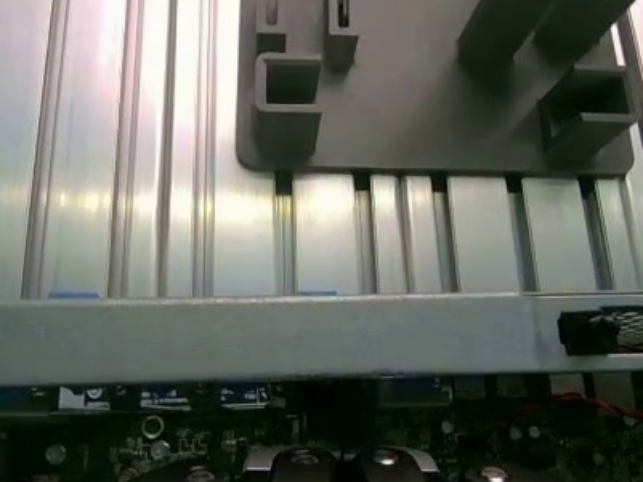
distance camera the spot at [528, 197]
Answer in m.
0.329 m
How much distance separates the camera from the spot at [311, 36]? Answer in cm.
33.3 cm
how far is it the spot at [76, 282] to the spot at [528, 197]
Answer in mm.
228 mm
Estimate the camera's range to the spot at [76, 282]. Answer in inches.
11.4 in
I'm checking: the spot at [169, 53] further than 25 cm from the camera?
Yep
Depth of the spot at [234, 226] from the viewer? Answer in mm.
308 mm
